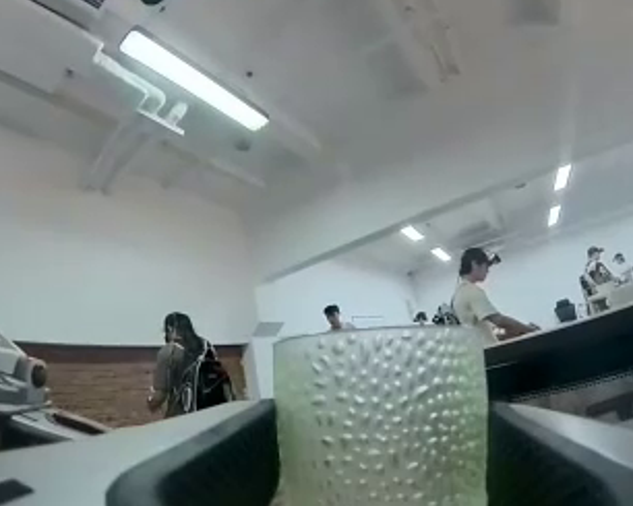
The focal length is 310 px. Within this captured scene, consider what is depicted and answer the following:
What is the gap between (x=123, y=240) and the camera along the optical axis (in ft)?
9.469

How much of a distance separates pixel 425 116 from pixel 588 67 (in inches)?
66.20

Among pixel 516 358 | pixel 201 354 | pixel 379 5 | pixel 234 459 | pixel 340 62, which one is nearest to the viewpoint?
pixel 234 459

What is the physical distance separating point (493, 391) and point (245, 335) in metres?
3.573

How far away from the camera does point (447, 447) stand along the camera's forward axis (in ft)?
0.285

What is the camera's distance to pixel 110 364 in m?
2.503

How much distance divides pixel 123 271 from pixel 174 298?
0.570 meters

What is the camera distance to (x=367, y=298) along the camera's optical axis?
203.22 inches

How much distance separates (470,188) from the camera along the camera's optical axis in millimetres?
2528

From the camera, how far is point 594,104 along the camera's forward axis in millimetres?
1923

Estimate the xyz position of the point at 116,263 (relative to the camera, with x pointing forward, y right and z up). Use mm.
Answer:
(2783, -1856, -91)

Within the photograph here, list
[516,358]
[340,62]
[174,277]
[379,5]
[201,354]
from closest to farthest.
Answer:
[516,358] < [201,354] < [379,5] < [340,62] < [174,277]

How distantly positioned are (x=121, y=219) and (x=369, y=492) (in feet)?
11.309

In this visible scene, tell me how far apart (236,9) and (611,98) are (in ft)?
10.598

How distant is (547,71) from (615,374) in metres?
3.252

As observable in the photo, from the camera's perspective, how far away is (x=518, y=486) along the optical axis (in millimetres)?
71

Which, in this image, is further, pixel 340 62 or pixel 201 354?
pixel 340 62

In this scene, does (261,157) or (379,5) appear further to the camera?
(261,157)

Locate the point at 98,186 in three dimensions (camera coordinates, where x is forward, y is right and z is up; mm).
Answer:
(2725, -2050, 601)

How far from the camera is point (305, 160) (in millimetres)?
3535

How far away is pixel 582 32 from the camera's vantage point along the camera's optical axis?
193.6 cm

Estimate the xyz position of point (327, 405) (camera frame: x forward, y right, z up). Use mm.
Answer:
(94, 2, -49)

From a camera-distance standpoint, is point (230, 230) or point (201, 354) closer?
point (201, 354)
